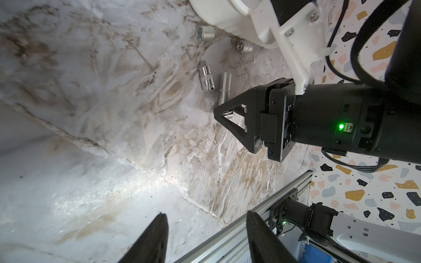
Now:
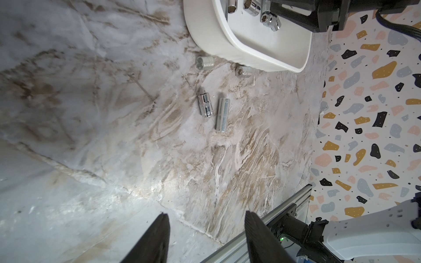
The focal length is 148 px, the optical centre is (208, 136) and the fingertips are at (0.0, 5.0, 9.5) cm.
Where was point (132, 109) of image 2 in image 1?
[132, 77]
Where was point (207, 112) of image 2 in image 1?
[209, 85]
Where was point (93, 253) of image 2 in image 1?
[99, 224]
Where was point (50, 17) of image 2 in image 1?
out of view
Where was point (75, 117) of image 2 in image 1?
[74, 81]
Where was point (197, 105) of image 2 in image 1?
[198, 79]
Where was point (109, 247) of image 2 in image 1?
[114, 220]
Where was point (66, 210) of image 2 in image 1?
[69, 178]
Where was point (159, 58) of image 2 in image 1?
[158, 25]
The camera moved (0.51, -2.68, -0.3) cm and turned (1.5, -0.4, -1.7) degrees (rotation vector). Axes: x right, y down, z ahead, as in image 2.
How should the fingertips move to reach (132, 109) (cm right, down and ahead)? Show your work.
In image 1: (132, 77)
Lens distortion: small, but non-square pixels can throw off triangulation
Depth by eye: about 15.2 cm
Right of the camera = (x - centre x) * depth / focal length = (132 - 208) * 15.2 / 148 = -7.8 cm
Down from the camera = (y - centre y) * depth / focal length = (109 - 136) * 15.2 / 148 = -2.8 cm
From the fingertips = (right, down, depth) - fingertips = (-7.8, -2.8, 15.2) - (0.0, 5.0, 9.5) = (-7.8, -7.8, 5.7) cm
Between the fingers? no
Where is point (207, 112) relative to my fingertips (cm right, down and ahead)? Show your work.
In image 1: (209, 85)
Lens distortion: small, but non-square pixels can throw off triangulation
Depth by eye: about 20.0 cm
Right of the camera: about 0.0 cm
Down from the camera: about -3.1 cm
From the fingertips = (right, down, depth) - fingertips = (0.0, -3.1, 20.0) - (0.0, 5.0, 9.5) = (0.0, -8.1, 10.5) cm
Between the fingers? no
